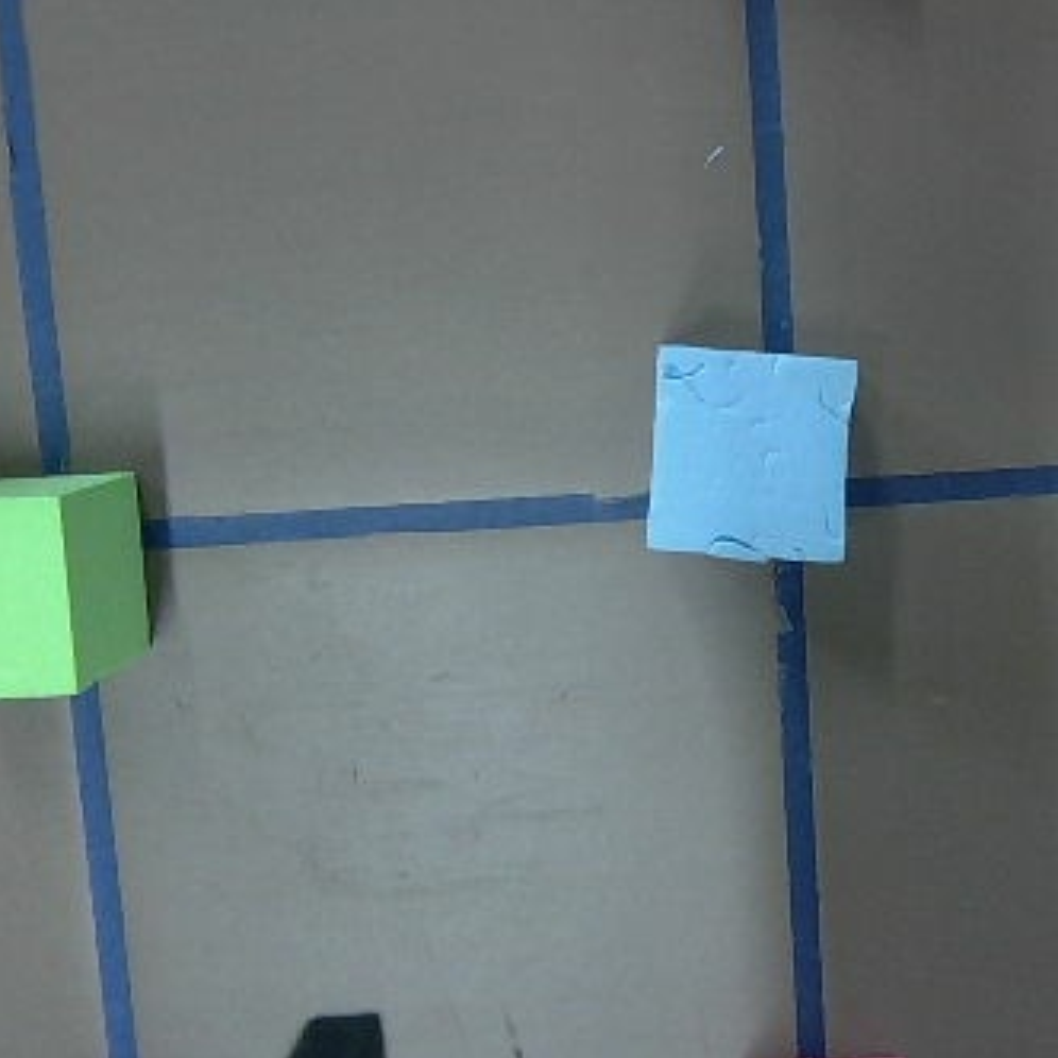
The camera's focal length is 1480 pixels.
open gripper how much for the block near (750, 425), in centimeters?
5.6 cm
